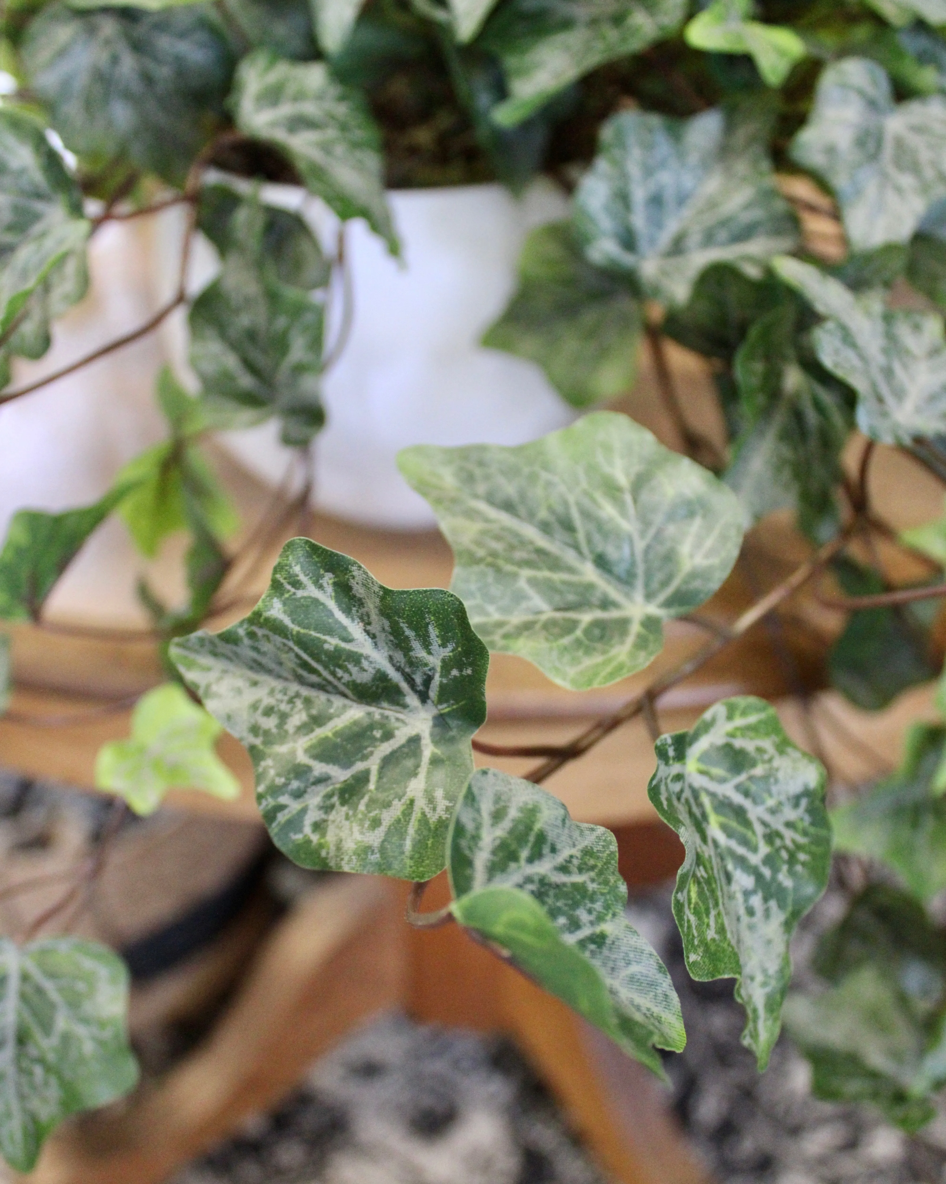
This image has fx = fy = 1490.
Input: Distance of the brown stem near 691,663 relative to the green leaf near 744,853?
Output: Roughly 5.1 centimeters.
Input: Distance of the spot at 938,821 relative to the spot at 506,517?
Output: Roughly 16.9 centimeters.
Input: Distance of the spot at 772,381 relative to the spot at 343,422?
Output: Roughly 14.7 centimeters.
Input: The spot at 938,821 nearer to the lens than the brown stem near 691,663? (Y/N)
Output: N.
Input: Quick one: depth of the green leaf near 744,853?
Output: Roughly 27.2 centimeters.
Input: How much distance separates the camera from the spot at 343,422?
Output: 44.2 centimeters.
